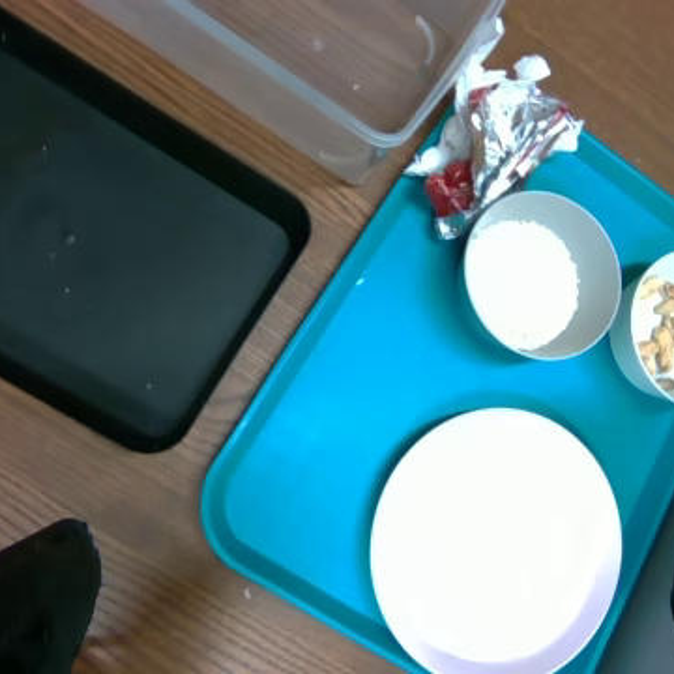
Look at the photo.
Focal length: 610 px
Question: To get the teal tray at column 392, row 366 over to the white plate at column 495, row 542, would it have to go right or left in the image?
Answer: Right.

Question: For the white plate at column 495, row 542 to reach the teal tray at column 392, row 366, which vertical direction in the image does it need to move?
Answer: Up.

